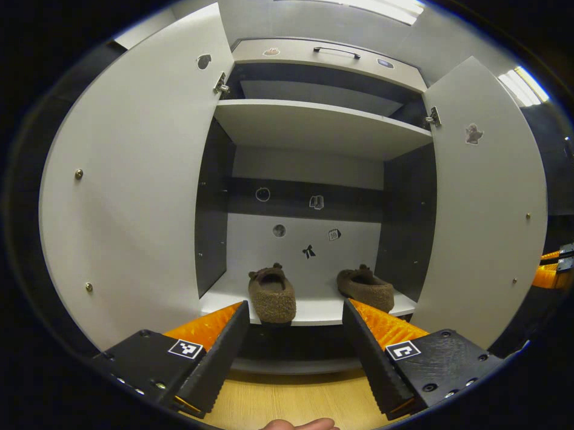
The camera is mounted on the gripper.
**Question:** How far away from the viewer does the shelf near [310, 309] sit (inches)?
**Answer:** Its depth is about 13.9 inches.

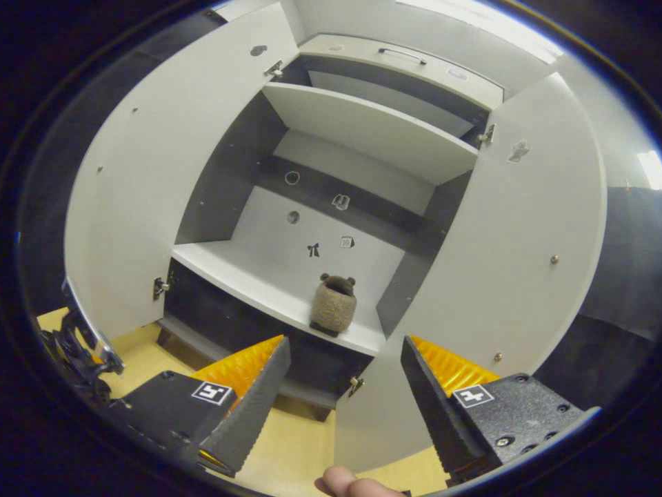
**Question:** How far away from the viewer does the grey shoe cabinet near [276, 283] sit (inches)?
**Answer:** Its depth is about 19.1 inches.

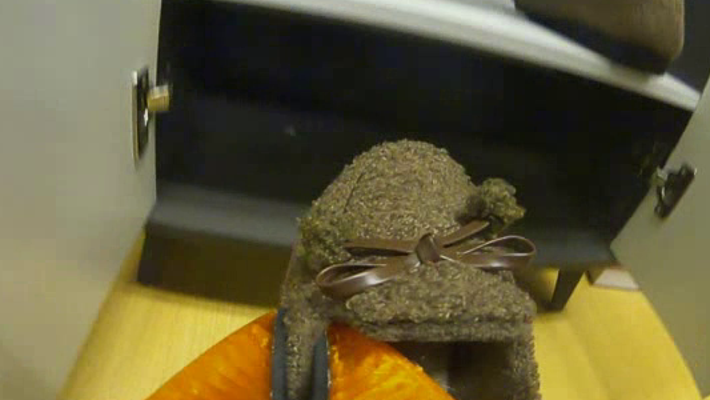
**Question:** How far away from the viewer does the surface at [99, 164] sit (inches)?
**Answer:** Its depth is about 7.3 inches.

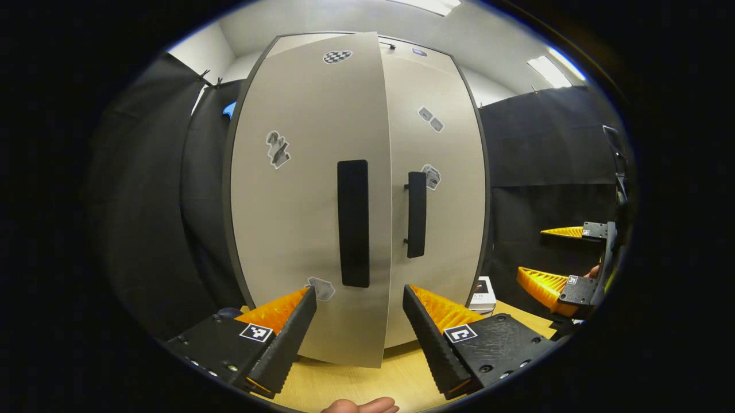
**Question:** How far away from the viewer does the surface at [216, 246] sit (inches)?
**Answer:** Its depth is about 22.8 inches.

